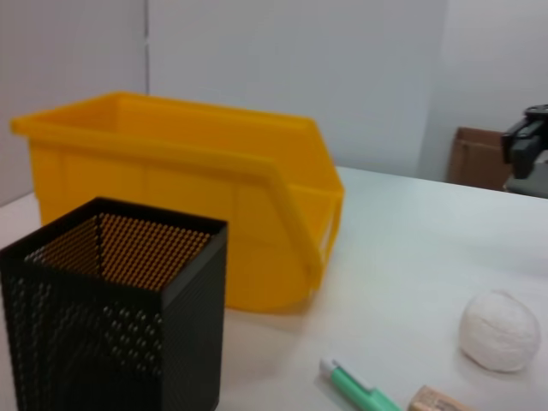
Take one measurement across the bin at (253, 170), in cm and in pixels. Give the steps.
Real span ≈ 23.3 cm
Edge pixels: (34, 180), (338, 222)
Apparent span = sqrt((338 - 34)^2 + (222 - 180)^2) = 307 px
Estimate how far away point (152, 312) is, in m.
0.190
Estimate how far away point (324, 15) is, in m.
0.687
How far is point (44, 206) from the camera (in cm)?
37.7
